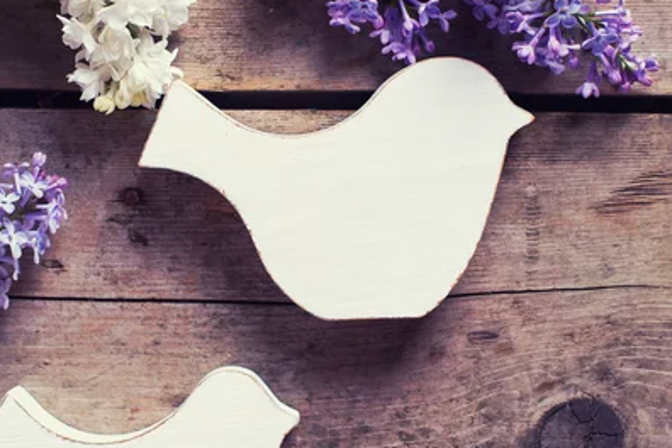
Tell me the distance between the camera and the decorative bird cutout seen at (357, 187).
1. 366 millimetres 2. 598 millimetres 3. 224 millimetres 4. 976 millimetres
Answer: 2
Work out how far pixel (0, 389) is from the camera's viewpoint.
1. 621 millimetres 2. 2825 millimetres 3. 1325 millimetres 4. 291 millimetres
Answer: 1
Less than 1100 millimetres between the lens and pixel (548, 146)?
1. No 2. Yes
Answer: 2
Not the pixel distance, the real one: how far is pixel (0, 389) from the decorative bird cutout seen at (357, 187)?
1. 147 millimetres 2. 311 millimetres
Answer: 1
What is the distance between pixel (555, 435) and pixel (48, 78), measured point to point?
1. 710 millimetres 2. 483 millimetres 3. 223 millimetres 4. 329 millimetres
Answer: 3
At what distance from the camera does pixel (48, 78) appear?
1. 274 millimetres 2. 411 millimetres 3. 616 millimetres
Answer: 3
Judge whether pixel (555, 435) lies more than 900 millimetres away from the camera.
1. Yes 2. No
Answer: 2
